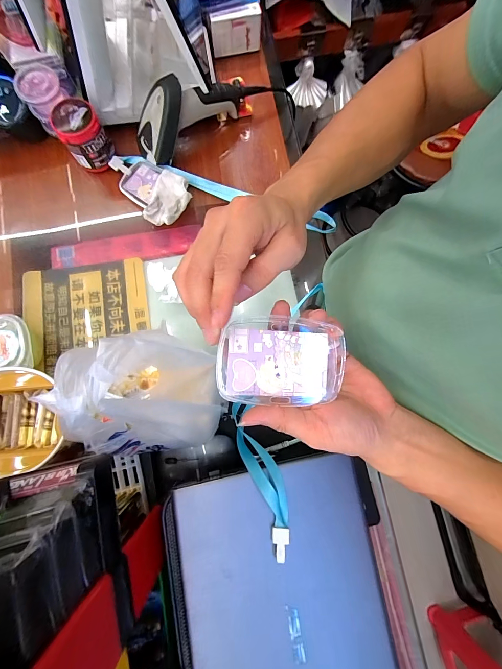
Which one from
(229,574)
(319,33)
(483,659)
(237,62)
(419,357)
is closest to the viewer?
(419,357)

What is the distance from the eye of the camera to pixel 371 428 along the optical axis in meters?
0.225

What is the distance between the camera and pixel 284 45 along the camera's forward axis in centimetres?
76.6

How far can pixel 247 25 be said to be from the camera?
502 millimetres

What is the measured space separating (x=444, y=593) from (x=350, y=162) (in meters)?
1.678

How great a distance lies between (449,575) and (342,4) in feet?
6.680

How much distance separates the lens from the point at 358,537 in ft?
1.160

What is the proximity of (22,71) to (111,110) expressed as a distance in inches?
4.59

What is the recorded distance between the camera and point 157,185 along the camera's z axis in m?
0.451

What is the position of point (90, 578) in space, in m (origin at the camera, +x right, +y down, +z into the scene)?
(-0.126, 0.191, 0.226)

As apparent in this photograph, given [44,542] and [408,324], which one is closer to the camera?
[44,542]

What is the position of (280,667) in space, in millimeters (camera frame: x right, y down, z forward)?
(33, 373, 322)

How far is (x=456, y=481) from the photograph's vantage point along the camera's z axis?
0.792 ft

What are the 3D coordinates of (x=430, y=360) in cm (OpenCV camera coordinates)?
(14.5, 2.1, 23.3)

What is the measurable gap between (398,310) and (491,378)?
3.48 inches

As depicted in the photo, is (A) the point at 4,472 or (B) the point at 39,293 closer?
(A) the point at 4,472

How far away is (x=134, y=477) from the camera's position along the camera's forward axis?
38.5 centimetres

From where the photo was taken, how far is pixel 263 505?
342 mm

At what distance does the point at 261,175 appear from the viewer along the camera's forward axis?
505mm

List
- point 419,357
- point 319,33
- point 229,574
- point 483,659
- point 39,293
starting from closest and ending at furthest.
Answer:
point 419,357
point 229,574
point 39,293
point 319,33
point 483,659

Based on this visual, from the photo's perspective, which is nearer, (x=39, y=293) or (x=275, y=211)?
(x=275, y=211)

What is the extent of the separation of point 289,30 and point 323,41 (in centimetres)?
10.2

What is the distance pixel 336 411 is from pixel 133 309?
37.9 centimetres
